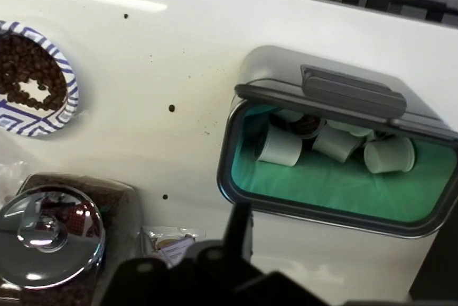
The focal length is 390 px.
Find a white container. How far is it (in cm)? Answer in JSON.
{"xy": [389, 155], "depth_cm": 47.4}
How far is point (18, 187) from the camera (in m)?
0.605
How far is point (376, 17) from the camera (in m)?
0.507
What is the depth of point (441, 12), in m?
0.825
